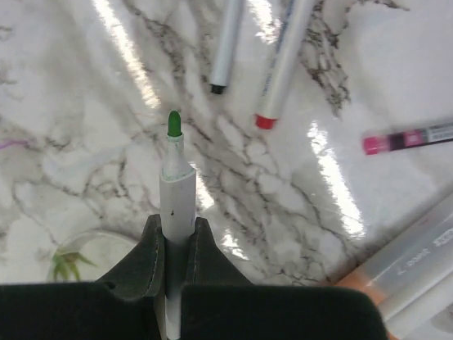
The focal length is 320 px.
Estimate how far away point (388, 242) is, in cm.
19.5
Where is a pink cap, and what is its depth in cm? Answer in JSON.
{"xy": [374, 144], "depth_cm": 17.4}
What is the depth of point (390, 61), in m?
0.16
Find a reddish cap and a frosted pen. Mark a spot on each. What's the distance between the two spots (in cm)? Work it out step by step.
Reddish cap: at (263, 123), depth ≈ 17.9 cm
Frosted pen: at (178, 174), depth ≈ 11.6 cm
Offset across the image ≈ 5.3 cm
Depth offset = 17.9 - 11.6 = 6.3 cm
Straight-line distance = √(offset across the image² + depth offset²) = √(5.3² + 6.3²) = 8.2 cm
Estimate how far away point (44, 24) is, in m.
0.20
